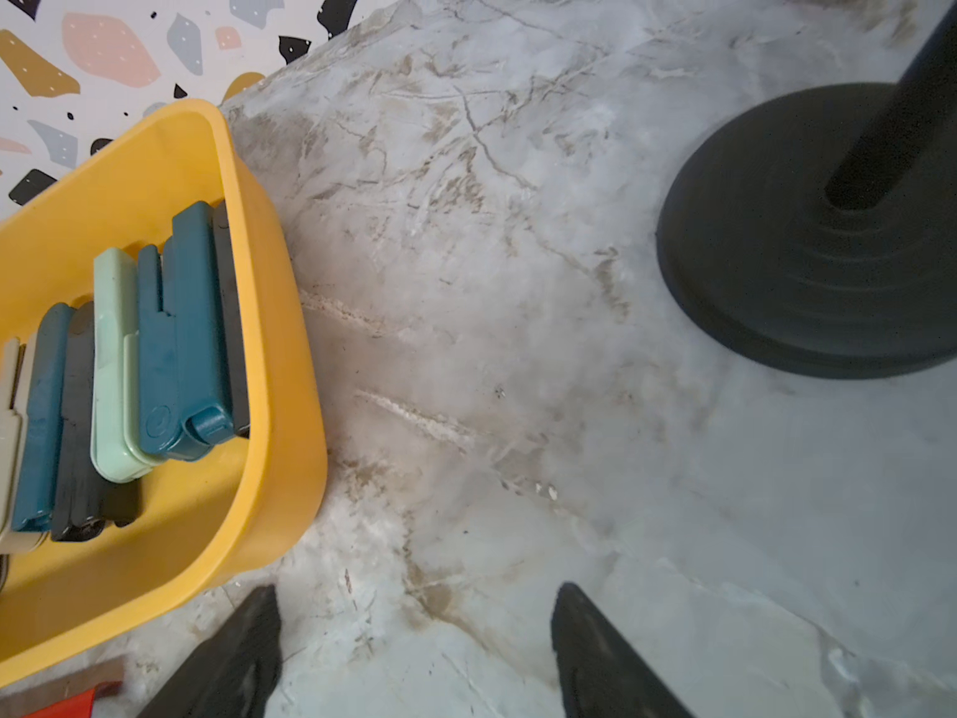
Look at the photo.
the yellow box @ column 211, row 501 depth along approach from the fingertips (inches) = 4.3
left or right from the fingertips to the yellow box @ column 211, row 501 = left
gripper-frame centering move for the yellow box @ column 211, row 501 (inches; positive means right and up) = (-4.4, -2.9)
